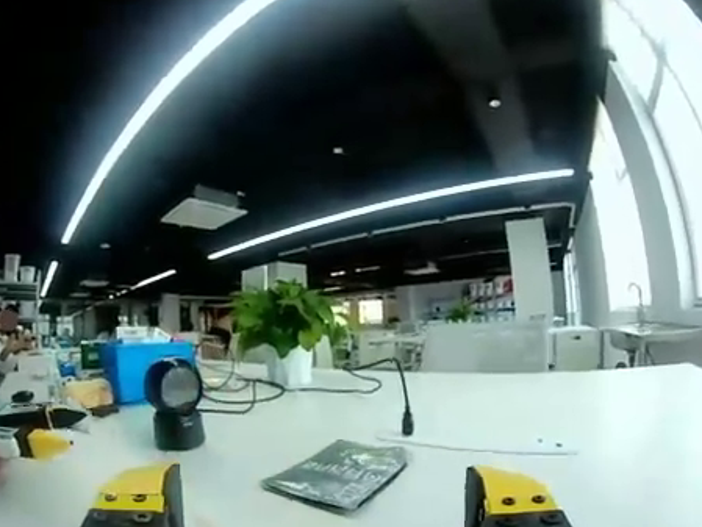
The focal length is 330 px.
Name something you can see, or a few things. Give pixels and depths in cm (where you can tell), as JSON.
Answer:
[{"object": "black scanner", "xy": [177, 404], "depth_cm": 39.3}, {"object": "white table", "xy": [629, 458]}, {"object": "flat dark packet", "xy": [336, 471], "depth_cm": 32.5}]

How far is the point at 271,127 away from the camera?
280.3cm

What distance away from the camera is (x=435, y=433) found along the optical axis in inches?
17.27

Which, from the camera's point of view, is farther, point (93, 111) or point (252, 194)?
point (252, 194)

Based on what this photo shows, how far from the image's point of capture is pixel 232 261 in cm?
542.9

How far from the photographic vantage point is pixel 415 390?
0.782 metres

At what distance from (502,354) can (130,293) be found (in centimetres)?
610.0

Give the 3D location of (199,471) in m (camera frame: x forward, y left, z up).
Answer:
(0.312, 0.184, -0.246)

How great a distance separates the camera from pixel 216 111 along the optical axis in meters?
2.473

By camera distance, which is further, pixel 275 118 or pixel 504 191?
pixel 504 191

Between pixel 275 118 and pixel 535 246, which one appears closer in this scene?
pixel 275 118

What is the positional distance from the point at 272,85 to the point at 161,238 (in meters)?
3.635

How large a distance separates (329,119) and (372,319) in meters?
3.389

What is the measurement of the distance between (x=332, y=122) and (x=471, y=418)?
2800mm

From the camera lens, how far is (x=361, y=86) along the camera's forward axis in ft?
7.795

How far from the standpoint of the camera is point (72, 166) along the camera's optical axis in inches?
101.22

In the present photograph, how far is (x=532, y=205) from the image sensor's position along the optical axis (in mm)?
4377

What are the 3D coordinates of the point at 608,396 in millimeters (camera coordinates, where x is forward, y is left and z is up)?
(481, -532, -242)
